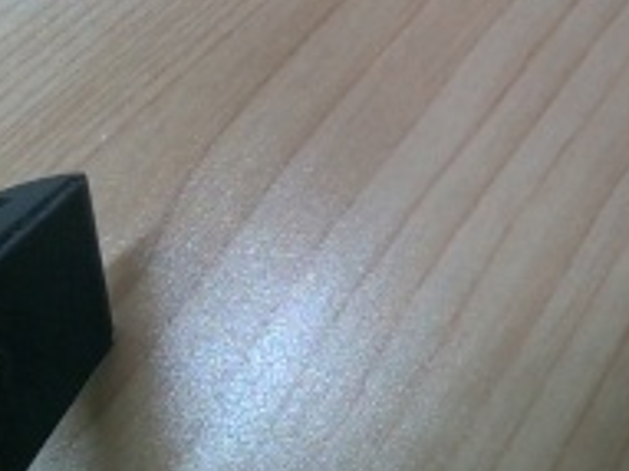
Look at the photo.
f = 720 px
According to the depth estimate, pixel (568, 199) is 0.104 m from the camera.
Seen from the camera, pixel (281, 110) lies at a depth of 0.115 m.
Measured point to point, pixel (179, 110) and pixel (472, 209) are 0.049 m apart.
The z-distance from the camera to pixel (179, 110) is 0.117 m.
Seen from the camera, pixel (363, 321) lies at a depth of 0.101 m.
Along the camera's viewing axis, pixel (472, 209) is 0.105 m out.
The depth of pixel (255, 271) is 0.106 m.
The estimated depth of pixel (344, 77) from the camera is 0.116 m.
